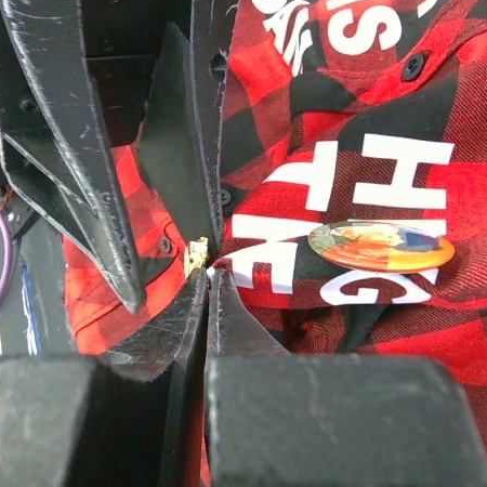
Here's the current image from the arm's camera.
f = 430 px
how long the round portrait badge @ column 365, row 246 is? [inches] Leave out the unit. 2
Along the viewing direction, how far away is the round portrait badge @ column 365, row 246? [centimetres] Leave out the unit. 13
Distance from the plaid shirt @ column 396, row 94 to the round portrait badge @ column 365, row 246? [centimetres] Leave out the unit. 8
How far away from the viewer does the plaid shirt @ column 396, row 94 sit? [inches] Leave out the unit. 7
